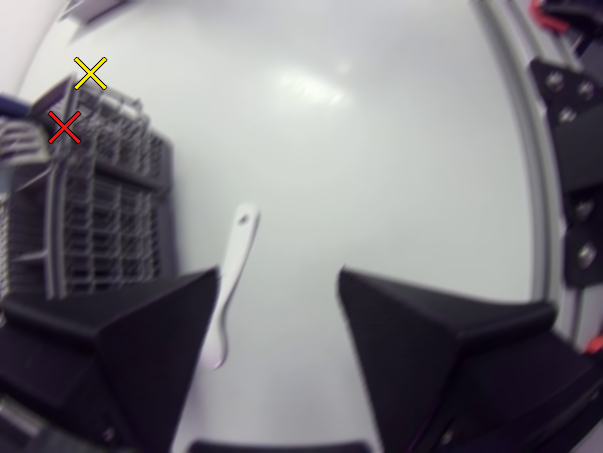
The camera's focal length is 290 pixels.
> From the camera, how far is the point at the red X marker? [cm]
around 11.4 cm
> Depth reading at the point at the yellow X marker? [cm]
around 28.1 cm
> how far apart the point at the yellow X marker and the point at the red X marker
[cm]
around 28.5 cm
